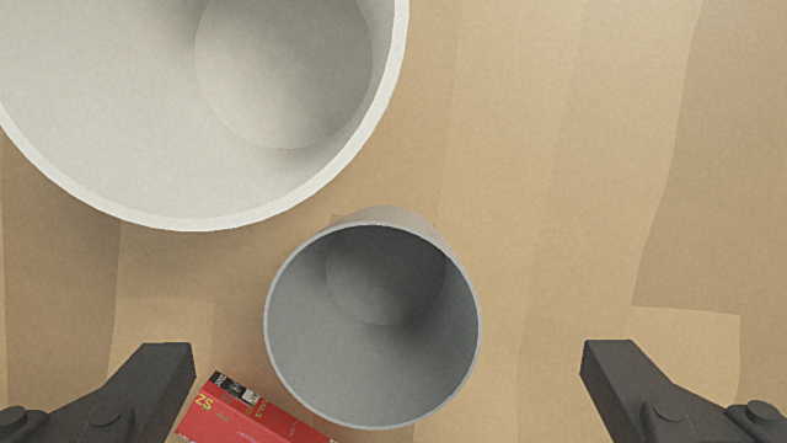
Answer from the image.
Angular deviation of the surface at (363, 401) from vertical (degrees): 3
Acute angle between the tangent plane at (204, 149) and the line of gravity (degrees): 9
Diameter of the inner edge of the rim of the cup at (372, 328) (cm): 5.6
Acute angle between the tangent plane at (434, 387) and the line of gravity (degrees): 3
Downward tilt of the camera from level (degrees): 80
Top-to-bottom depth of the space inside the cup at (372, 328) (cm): 6.4
